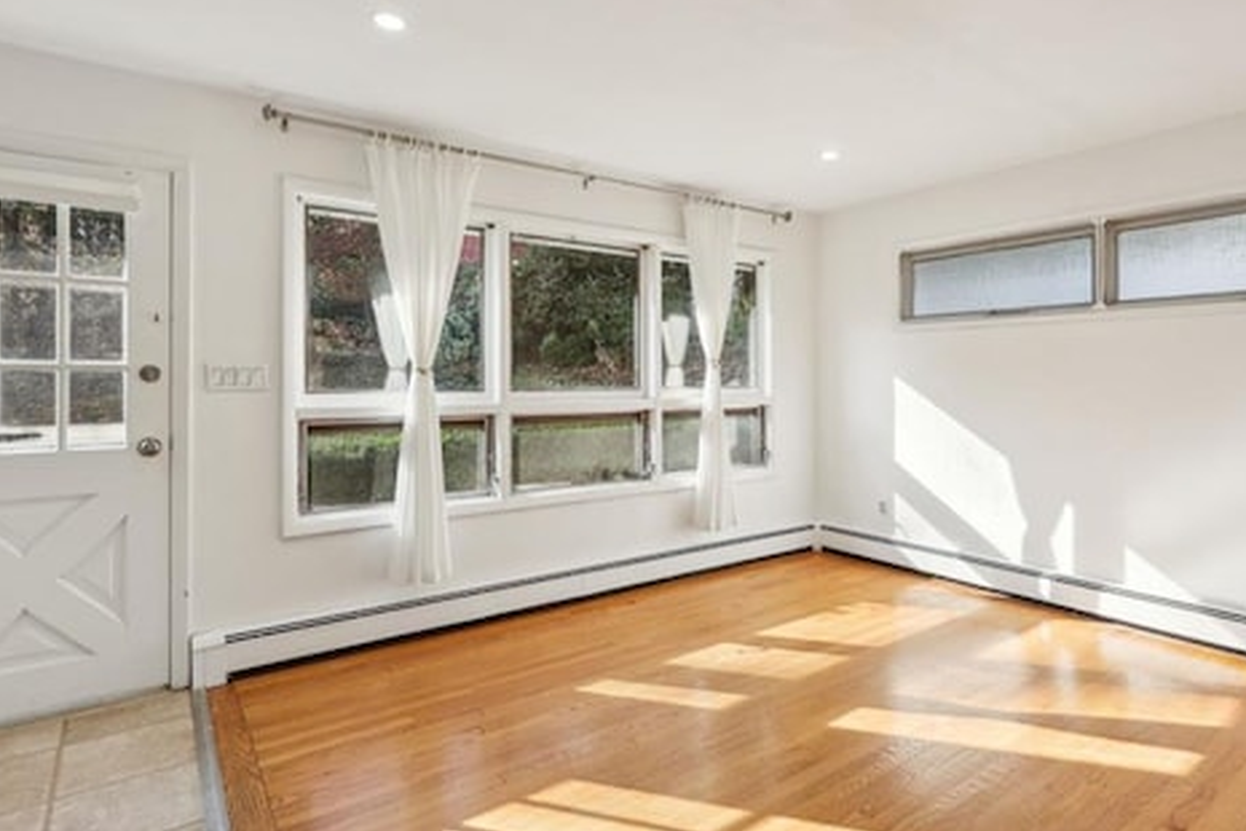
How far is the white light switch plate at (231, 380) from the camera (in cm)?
322.3
